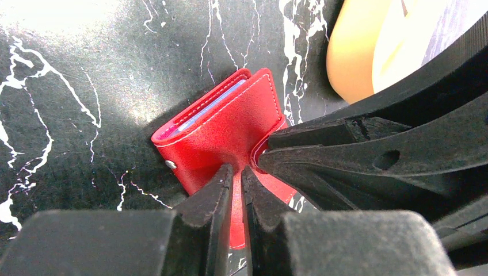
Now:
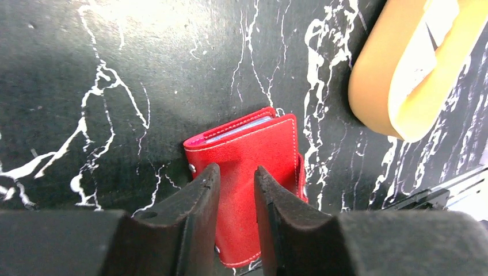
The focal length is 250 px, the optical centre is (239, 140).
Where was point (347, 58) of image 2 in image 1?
[323, 28]
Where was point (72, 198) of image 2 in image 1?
[4, 231]
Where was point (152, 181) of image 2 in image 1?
[115, 193]
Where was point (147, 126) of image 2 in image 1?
[99, 125]
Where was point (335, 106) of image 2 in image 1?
[314, 81]
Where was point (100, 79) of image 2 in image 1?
[18, 65]
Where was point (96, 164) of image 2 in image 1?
[32, 182]
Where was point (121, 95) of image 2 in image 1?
[54, 86]
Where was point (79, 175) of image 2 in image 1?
[8, 200]
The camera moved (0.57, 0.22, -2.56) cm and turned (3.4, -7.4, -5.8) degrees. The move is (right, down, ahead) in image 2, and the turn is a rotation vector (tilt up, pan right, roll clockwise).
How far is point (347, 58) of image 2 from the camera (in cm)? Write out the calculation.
Same point in image 1: (323, 28)
Lens distortion: small
Corrected for the turn = (323, 28) rotated by (-3.4, 7.4, 5.8) degrees = (369, 51)
Shift in x = 369 - 347 = 22 px
Pixels from centre = 369 - 239 = 130 px
Depth = (focal length * move right - pixels from centre * move ahead) / shift = (250 * 0.57 - 130 * (-2.56)) / 22 = (142.5 - (-332.8)) / 22 = 475.3 / 22 = 21.6 cm
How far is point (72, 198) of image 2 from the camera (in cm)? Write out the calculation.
Same point in image 1: (4, 231)
Lens distortion: small
Corrected for the turn = (4, 231) rotated by (-3.4, 7.4, 5.8) degrees = (47, 217)
Shift in x = 47 - 72 = -25 px
Pixels from centre = 47 - 239 = -192 px
Depth = (focal length * move right - pixels from centre * move ahead) / shift = (250 * 0.57 - (-192) * (-2.56)) / (-25) = (142.5 - 491.52) / (-25) = -349.02 / (-25) = 14.0 cm
